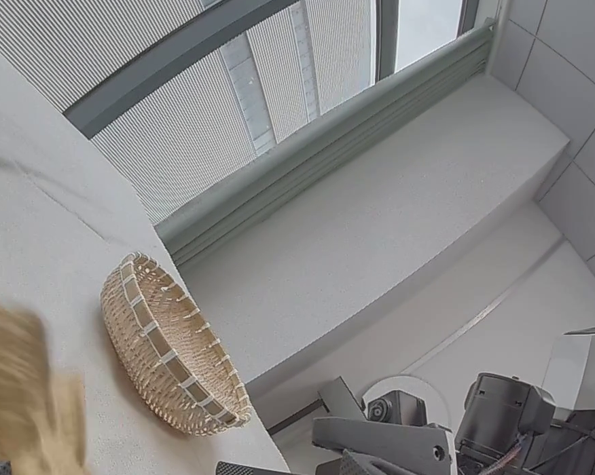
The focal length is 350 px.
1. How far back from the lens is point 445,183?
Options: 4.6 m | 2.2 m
2.2 m
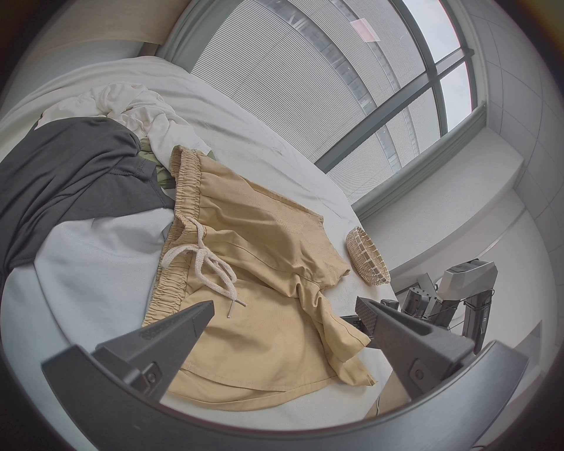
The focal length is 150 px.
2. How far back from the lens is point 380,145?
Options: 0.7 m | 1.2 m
1.2 m
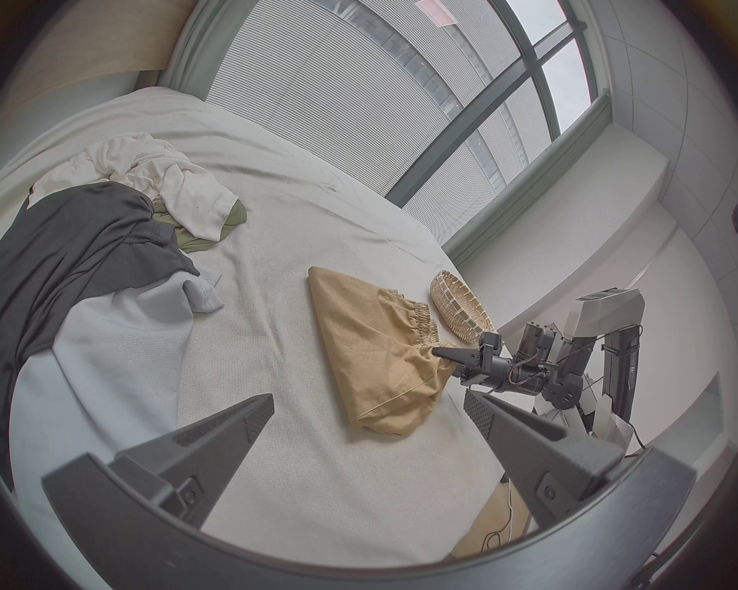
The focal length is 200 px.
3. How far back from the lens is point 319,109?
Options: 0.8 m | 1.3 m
0.8 m
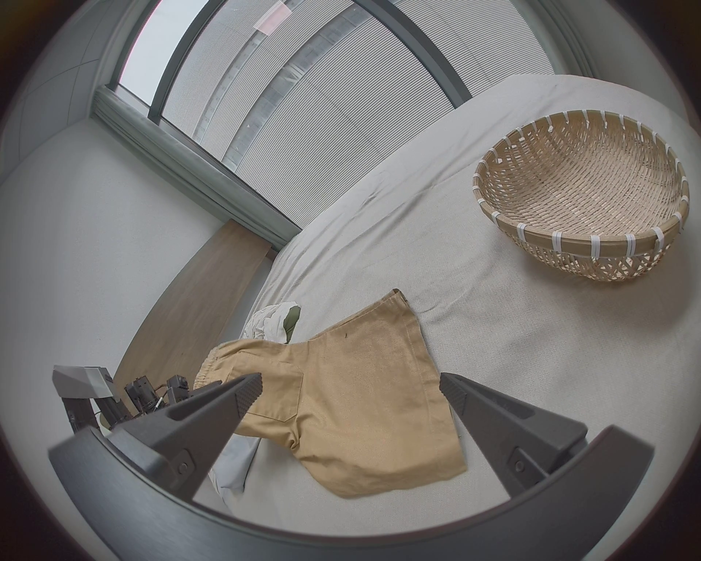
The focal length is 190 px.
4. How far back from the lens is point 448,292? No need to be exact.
0.2 m
